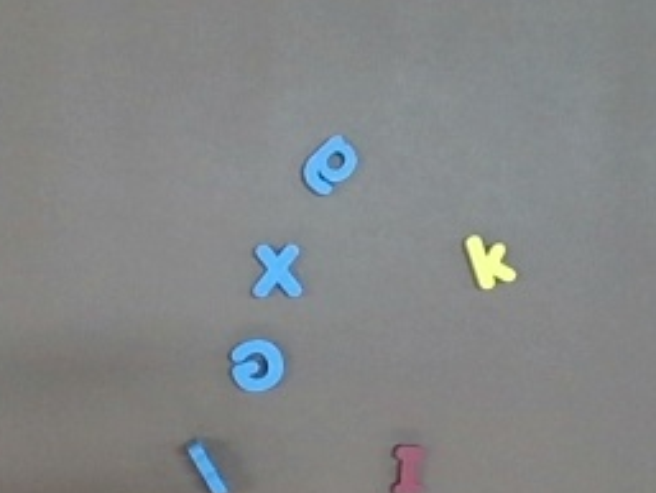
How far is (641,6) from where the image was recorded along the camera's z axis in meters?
0.626

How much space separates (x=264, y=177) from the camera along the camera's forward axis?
0.602 metres

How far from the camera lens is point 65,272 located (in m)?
0.589

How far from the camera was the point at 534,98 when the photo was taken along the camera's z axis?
619 millimetres

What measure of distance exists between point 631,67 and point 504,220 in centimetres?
11.6

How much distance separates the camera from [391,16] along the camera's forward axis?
0.611 meters

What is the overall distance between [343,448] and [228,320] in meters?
0.106

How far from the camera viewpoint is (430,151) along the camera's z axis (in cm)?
61.2

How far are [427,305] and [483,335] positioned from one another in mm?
39

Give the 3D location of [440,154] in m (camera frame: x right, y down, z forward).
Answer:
(0.065, -0.053, 0.613)

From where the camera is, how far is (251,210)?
0.601m

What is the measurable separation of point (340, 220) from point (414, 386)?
0.111 meters

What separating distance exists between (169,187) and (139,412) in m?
0.138

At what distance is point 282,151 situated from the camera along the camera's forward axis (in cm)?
60.3

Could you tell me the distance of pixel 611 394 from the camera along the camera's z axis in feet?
2.043

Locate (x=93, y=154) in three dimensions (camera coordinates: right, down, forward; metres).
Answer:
(-0.141, -0.055, 0.591)

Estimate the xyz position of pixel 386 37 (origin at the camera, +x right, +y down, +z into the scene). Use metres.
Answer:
(0.033, -0.122, 0.610)

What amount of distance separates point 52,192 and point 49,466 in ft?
0.550
